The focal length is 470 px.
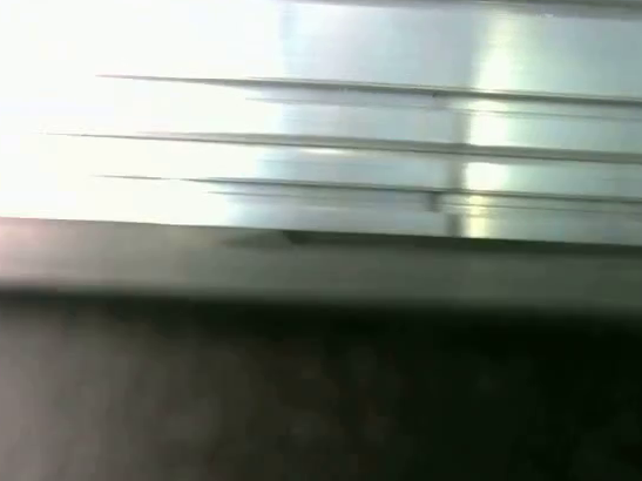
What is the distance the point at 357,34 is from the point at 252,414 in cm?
14.3

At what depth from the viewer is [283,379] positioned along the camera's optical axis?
0.16 meters

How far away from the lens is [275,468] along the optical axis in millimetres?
159

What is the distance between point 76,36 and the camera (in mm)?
170

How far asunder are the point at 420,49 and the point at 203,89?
83 millimetres

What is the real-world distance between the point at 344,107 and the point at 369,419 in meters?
0.11

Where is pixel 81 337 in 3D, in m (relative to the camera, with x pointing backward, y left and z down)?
(-0.157, 0.083, 0.034)

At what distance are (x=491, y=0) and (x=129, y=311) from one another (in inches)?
6.82

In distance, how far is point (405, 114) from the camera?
0.18 meters

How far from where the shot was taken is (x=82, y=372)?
15.8 centimetres

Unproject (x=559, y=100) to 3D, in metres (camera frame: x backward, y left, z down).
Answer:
(-0.177, -0.089, -0.053)

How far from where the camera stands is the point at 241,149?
17.4 cm

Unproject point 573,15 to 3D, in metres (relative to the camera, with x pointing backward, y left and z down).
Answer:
(-0.175, -0.094, -0.084)

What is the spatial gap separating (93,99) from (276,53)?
72 mm

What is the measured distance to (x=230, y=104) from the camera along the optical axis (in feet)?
0.57

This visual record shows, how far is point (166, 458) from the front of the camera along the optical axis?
0.518 ft

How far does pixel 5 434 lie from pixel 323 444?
0.11 meters

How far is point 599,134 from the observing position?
178mm
